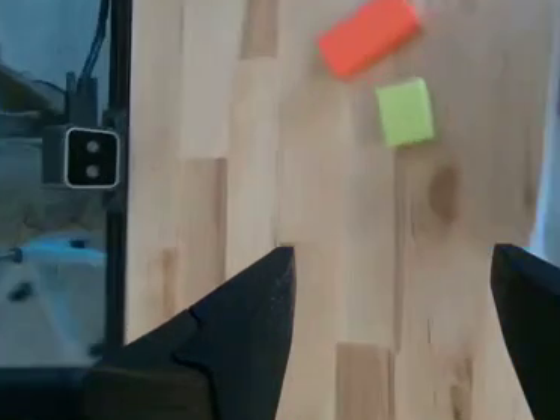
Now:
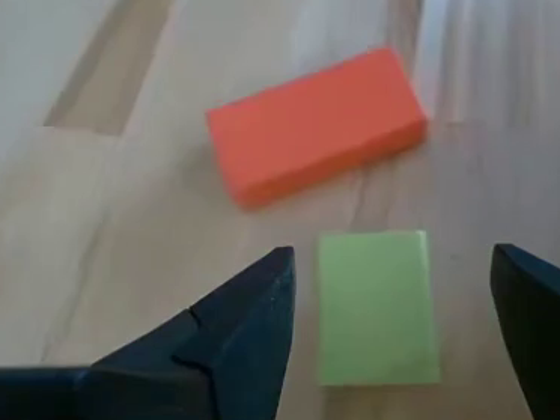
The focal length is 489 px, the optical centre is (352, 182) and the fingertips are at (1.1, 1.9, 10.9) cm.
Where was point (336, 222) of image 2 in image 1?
[385, 79]
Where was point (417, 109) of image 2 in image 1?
[413, 18]
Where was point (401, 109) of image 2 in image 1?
[405, 20]
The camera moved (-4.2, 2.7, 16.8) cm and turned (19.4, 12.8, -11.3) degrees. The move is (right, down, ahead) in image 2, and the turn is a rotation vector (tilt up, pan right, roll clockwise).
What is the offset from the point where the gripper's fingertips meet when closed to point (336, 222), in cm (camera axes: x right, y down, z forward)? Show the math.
Match in image 1: (385, 79)
Lens distortion: small
Corrected for the turn = (385, 79) rotated by (-19.4, -12.8, 11.3) degrees = (278, 243)
Disparity in x = 278 − 336 = -58 px
Pixels from centre = 278 − 352 = -74 px
Depth = (focal length × move right − pixels from centre × move ahead) ÷ disparity = (489 × (-4.2) − (-74) × 16.8) ÷ (-58) = (-2053.8 − (-1243.2)) ÷ (-58) = -810.6 ÷ (-58) = 14.0 cm
Right of the camera = (x − centre x) × depth ÷ focal length = (336 − 352) × 14.0 ÷ 489 = -0.5 cm
Down from the camera = (y − centre y) × depth ÷ focal length = (222 − 182) × 14.0 ÷ 489 = 1.1 cm
From the fingertips = (right, down, depth) − fingertips = (-0.5, 1.1, 14.0) − (1.1, 1.9, 10.9) = (-1.6, -0.8, 3.1) cm
Between the fingers? no
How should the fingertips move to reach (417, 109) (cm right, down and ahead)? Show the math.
Match in image 1: (413, 18)
Lens distortion: small
Corrected for the turn = (413, 18) rotated by (-19.4, -12.8, 11.3) degrees = (316, 193)
Disparity in x = 316 − 417 = -101 px
Pixels from centre = 316 − 352 = -36 px
Depth = (focal length × move right − pixels from centre × move ahead) ÷ disparity = (489 × (-4.2) − (-36) × 16.8) ÷ (-101) = (-2053.8 − (-604.8)) ÷ (-101) = -1449 ÷ (-101) = 14.3 cm
Right of the camera = (x − centre x) × depth ÷ focal length = (417 − 352) × 14.3 ÷ 489 = 1.9 cm
Down from the camera = (y − centre y) × depth ÷ focal length = (109 − 182) × 14.3 ÷ 489 = -2.1 cm
From the fingertips = (right, down, depth) − fingertips = (1.9, -2.1, 14.3) − (1.1, 1.9, 10.9) = (0.8, -4.0, 3.4) cm
Between the fingers? no
